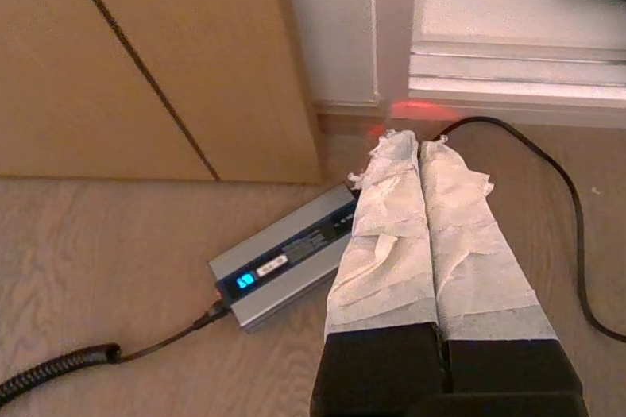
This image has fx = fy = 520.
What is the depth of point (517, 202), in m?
0.780
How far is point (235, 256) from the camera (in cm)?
69.8
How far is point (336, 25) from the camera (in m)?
0.644
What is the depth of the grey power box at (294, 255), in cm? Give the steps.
Actual size: about 10.3 cm
Edges: (274, 222), (312, 285)
Apparent size = sqrt((312 - 274)^2 + (285 - 222)^2) = 74 px
Distance from the camera = focal length * actual size / apparent size = 520 * 10.3 / 74 = 72.4 cm
